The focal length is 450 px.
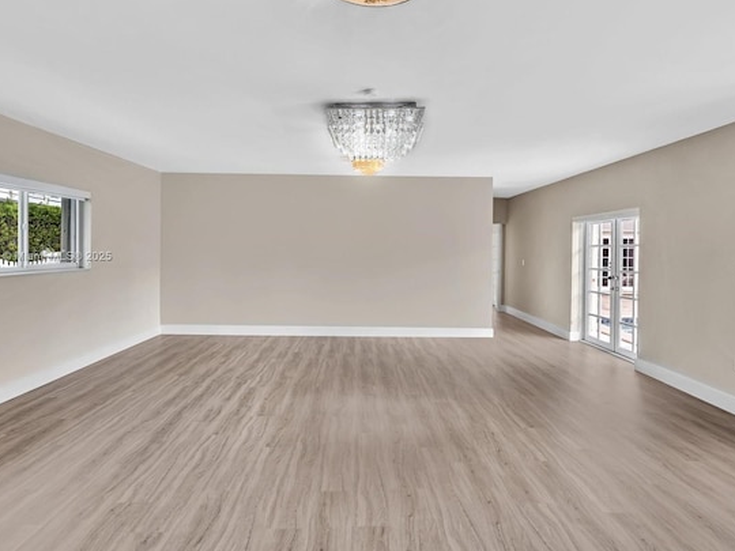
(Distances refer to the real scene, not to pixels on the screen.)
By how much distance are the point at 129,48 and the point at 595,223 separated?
611 cm

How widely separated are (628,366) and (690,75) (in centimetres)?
369

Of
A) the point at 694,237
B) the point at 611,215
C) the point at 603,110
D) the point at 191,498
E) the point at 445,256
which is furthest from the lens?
the point at 445,256

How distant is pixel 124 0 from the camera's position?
2.00m

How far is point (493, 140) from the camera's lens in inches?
180

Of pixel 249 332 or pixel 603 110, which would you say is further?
pixel 249 332

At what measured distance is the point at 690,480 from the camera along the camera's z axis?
9.06 ft

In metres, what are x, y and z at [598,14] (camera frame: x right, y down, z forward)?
(1.11, -1.26, 2.07)

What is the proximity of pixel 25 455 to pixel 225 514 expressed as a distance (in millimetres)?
1657

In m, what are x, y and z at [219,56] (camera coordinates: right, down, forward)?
(-0.87, -1.30, 2.60)

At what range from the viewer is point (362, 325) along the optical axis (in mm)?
7076

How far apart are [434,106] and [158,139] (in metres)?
3.01

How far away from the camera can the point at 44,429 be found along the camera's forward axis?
11.3 ft

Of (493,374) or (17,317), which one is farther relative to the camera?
(493,374)

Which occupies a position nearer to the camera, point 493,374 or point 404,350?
point 493,374

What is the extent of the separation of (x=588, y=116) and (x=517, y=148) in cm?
127

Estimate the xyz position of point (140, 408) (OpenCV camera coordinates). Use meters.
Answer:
(-1.93, 1.13, 3.89)

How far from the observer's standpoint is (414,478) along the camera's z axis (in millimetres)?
2764

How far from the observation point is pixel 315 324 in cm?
706

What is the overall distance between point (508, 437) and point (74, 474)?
9.48 feet

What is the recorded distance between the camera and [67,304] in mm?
4793

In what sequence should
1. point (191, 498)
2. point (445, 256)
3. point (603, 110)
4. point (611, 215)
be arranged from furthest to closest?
1. point (445, 256)
2. point (611, 215)
3. point (603, 110)
4. point (191, 498)

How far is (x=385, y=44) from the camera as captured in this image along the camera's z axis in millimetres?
2429
